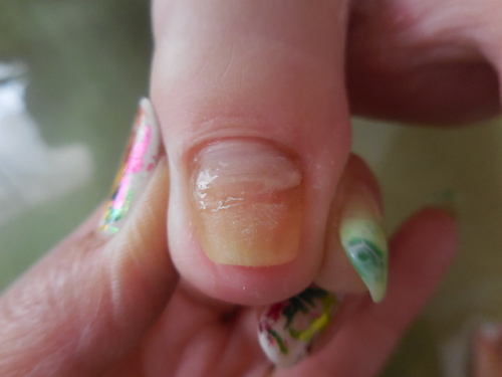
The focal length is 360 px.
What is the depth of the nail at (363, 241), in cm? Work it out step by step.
Edge pixels: (351, 194), (379, 302)
Real span: about 2.1 cm
Apparent span = sqrt((379 - 351)^2 + (302 - 194)^2) = 112 px
Depth = focal length * real span / apparent span = 360 * 2.1 / 112 = 6.8 cm
